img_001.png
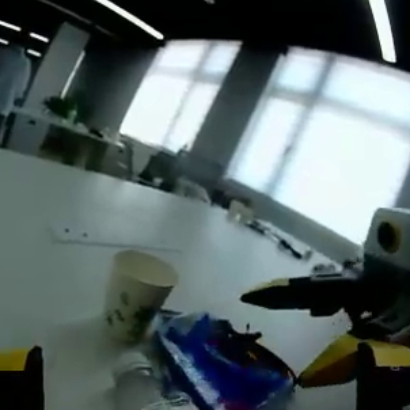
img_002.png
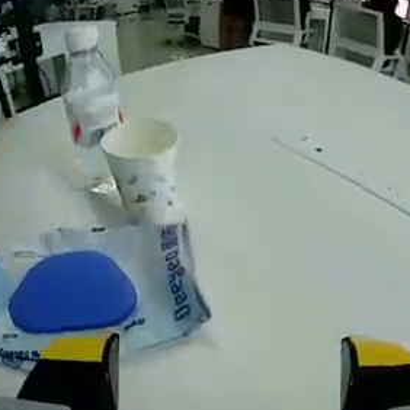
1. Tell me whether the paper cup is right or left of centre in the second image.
left
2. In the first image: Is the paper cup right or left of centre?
left
